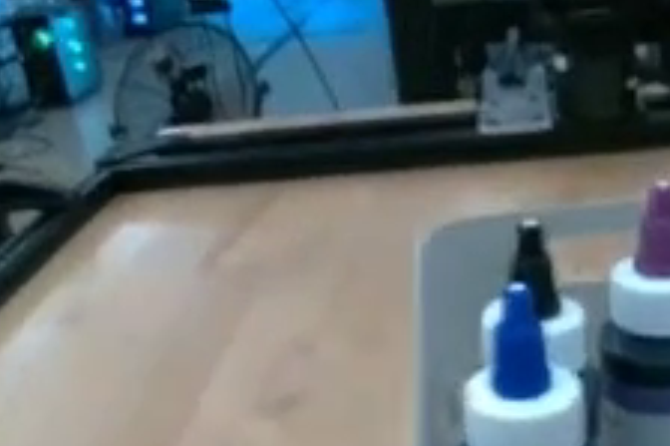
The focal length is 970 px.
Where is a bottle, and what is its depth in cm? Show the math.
Location: (524, 417)
Edges: (464, 394), (583, 407)
Size in the image = sqrt((583 - 464)^2 + (407 - 394)^2) = 120 px
Actual size ≈ 2.7 cm
Depth = focal length * actual size / size in the image = 970 * 2.7 / 120 = 21.8 cm
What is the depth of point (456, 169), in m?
0.685
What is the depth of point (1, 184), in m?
0.687
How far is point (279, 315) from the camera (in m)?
0.513
